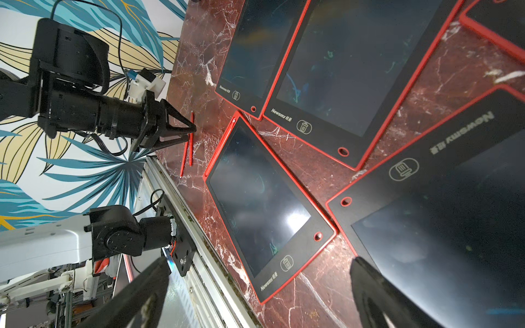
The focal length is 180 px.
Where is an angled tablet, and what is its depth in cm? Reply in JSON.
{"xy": [279, 228], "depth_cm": 22.7}
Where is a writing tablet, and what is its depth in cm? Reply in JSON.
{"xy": [365, 44], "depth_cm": 17.6}
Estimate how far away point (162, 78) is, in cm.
57.4
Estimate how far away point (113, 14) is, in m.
0.452
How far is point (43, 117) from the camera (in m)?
0.244
